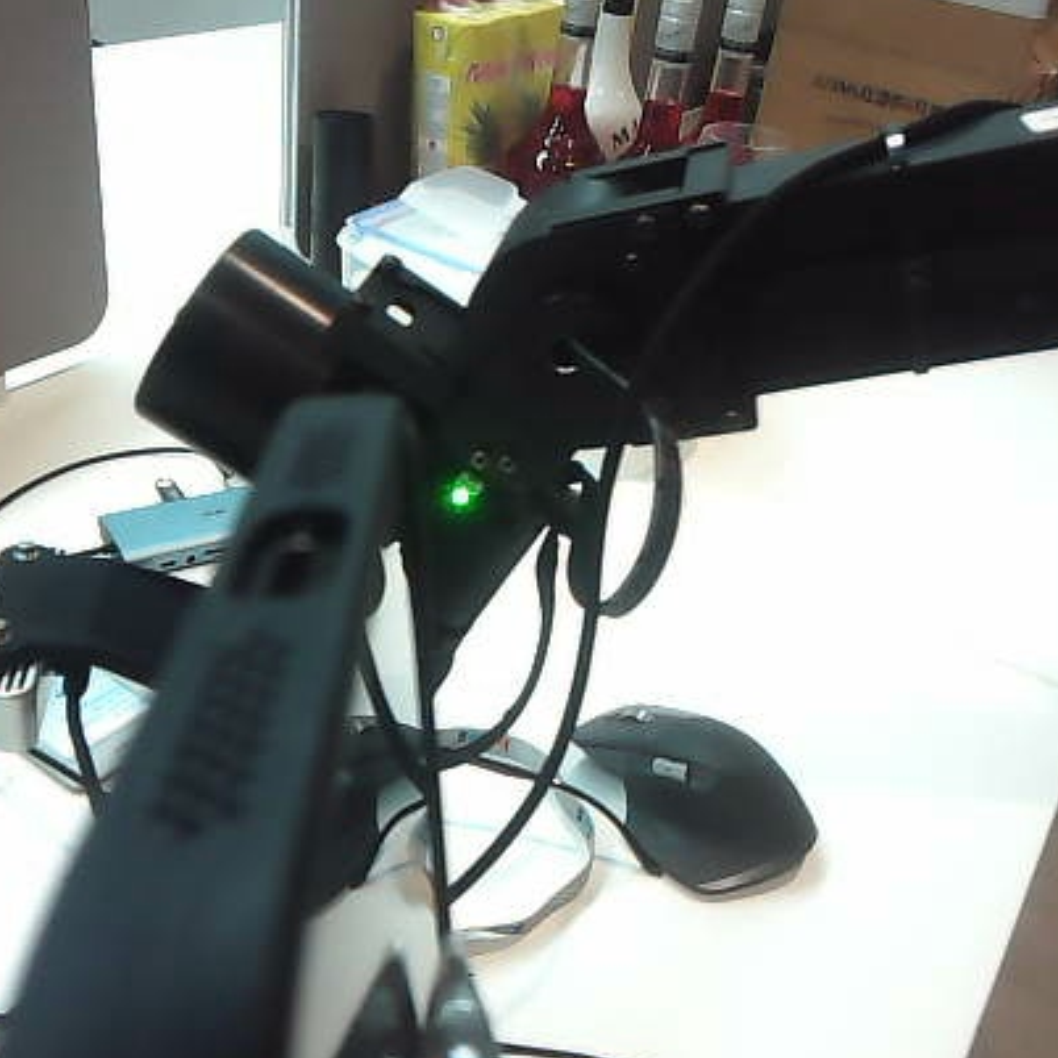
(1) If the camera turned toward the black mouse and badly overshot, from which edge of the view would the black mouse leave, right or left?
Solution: left
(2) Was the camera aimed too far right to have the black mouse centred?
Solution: no
